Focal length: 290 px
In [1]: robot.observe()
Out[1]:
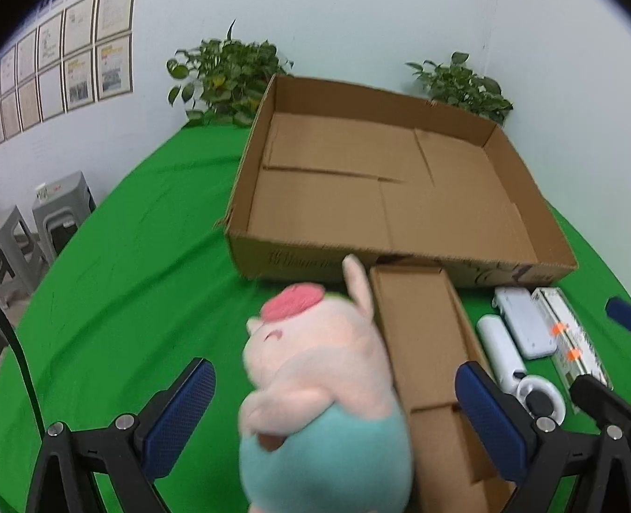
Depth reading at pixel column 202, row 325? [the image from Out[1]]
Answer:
roughly 27.3 cm
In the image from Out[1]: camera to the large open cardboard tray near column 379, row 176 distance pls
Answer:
roughly 39.6 cm
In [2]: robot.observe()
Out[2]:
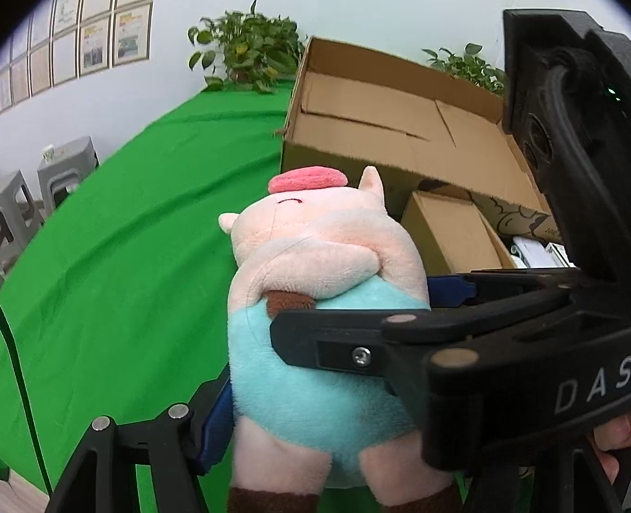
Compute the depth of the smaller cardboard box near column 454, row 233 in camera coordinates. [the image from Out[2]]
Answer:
roughly 23.2 cm
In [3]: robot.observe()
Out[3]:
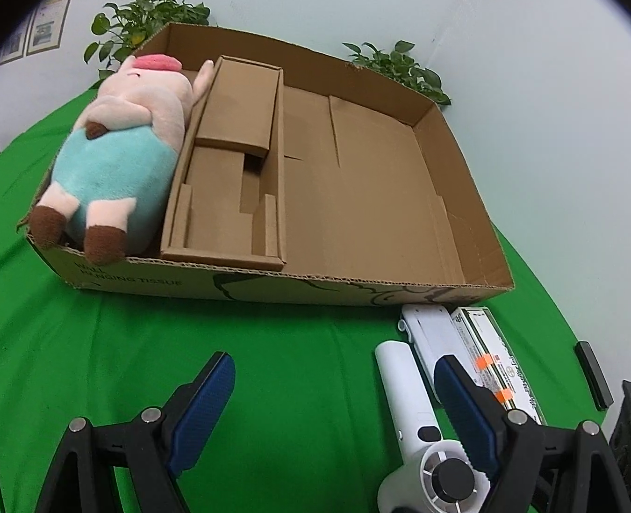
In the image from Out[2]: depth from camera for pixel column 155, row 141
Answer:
roughly 46.4 cm
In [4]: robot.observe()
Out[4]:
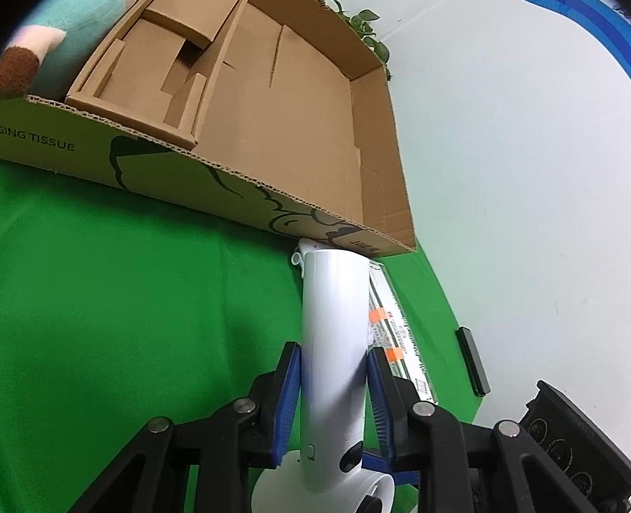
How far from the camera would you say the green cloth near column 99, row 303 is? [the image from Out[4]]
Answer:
roughly 12.3 cm
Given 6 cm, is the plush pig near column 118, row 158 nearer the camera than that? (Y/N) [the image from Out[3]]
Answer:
N
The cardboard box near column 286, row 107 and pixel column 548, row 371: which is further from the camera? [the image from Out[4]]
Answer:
pixel column 548, row 371
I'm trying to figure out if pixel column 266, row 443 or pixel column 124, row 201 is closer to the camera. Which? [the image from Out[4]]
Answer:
pixel column 266, row 443
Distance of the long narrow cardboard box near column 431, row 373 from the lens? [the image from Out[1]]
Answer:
roughly 20.4 cm
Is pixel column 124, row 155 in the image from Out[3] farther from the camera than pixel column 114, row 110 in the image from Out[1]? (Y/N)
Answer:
N
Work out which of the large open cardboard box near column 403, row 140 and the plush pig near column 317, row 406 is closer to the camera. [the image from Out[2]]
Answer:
the plush pig
